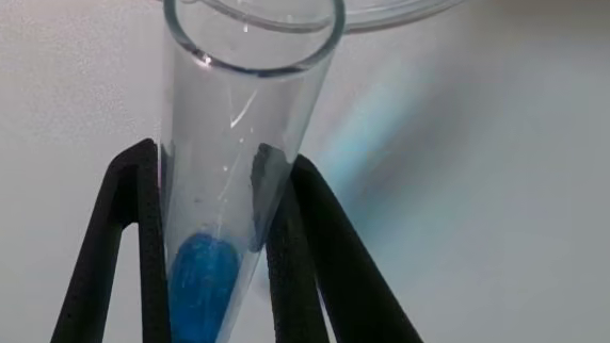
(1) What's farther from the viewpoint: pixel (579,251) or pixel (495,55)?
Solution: Pixel (579,251).
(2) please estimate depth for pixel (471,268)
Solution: 20.2 cm.
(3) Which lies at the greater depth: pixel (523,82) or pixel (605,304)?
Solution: Pixel (605,304).
